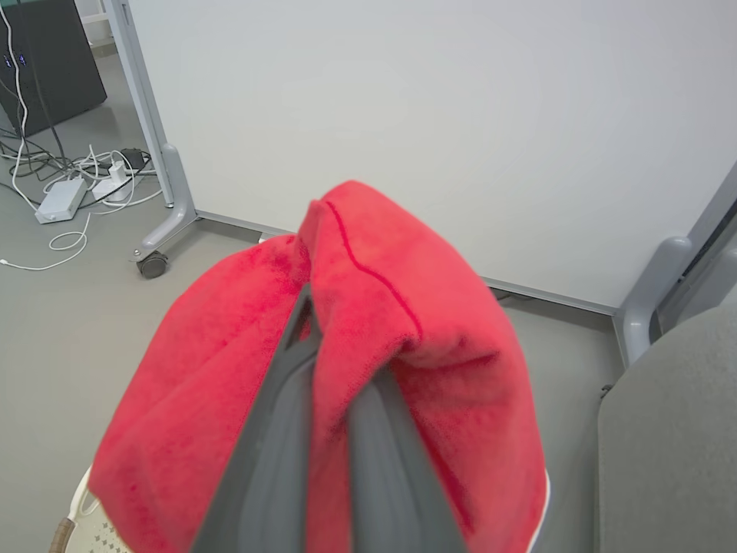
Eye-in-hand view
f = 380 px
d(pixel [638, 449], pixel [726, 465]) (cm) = 11.0
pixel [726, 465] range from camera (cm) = 27.7
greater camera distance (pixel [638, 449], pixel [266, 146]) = pixel [266, 146]
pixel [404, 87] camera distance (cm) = 57.5
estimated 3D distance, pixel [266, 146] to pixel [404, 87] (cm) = 29.5
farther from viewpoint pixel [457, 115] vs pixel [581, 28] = pixel [457, 115]
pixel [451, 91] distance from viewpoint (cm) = 55.9
